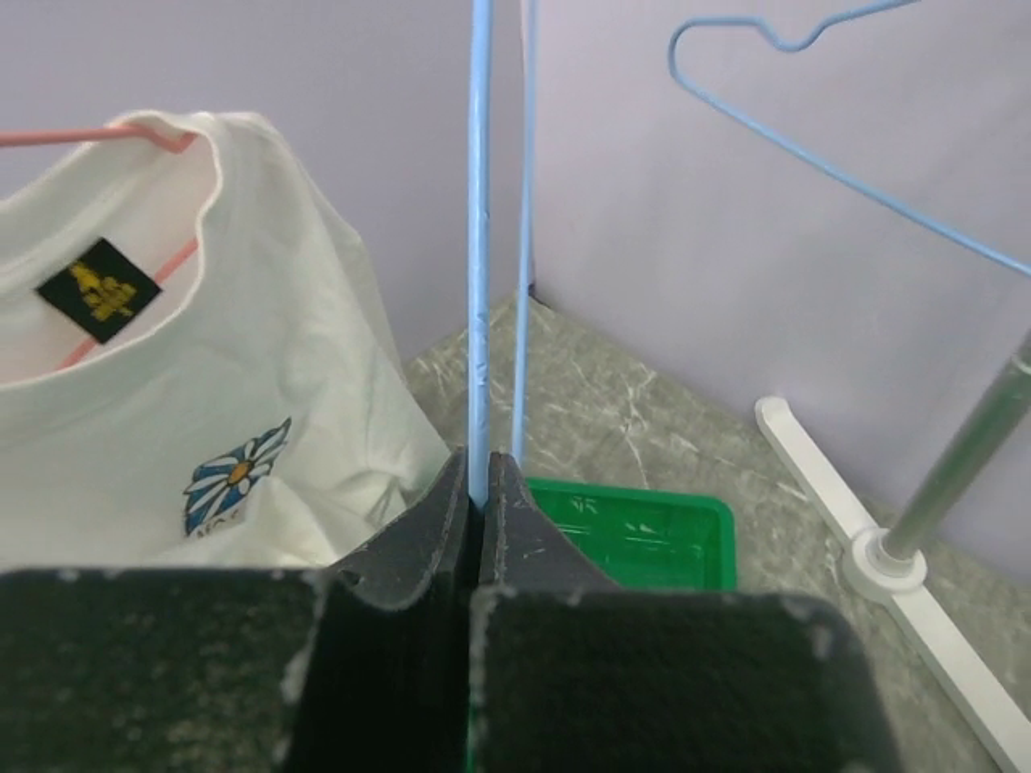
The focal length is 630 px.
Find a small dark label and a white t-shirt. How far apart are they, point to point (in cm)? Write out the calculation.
Small dark label: pixel (99, 290), depth ~ 26.3 cm
White t-shirt: pixel (245, 427), depth ~ 38.7 cm
Gap across the image ~ 6.6 cm
Depth gap = 38.7 - 26.3 = 12.4 cm
Total distance = sqrt(gap across the image**2 + depth gap**2) = sqrt(6.6**2 + 12.4**2) = 14.0 cm
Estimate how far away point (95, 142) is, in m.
0.26
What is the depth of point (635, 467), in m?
0.61
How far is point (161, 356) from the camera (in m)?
0.29
